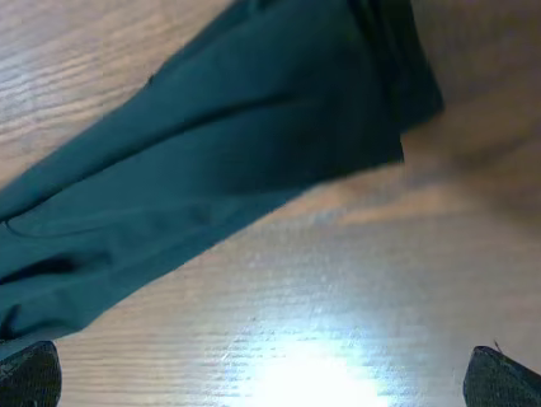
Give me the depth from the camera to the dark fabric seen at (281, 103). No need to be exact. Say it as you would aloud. nineteen centimetres
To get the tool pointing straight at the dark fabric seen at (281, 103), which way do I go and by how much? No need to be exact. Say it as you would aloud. one centimetre right, four centimetres up
